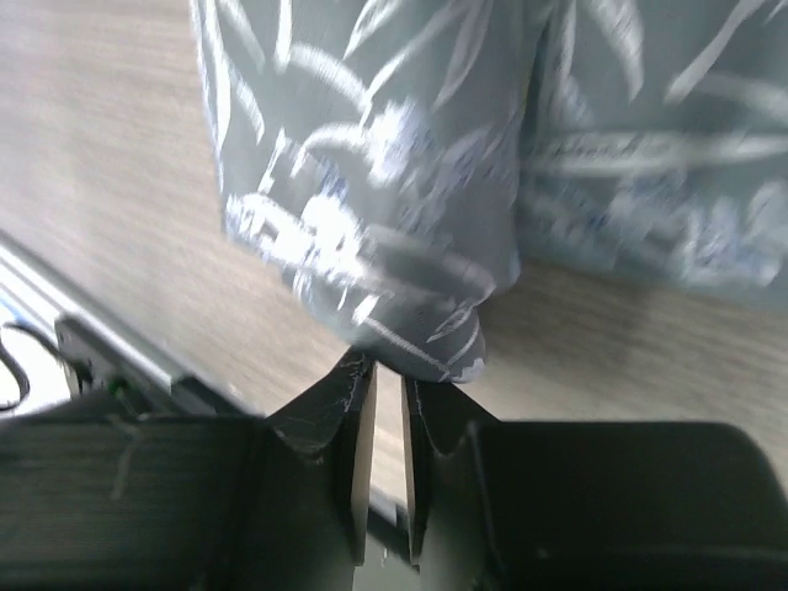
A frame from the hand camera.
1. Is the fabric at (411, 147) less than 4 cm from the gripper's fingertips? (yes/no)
no
